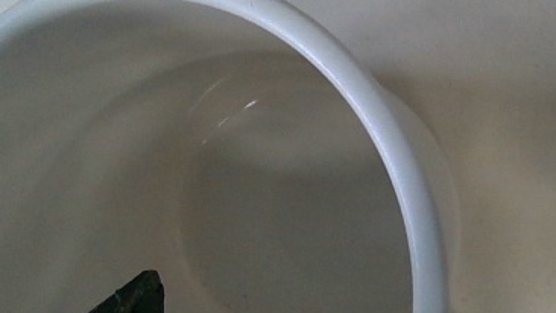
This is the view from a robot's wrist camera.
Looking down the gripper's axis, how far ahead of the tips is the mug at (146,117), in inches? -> around 2.3 in
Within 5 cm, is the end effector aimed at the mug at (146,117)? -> no
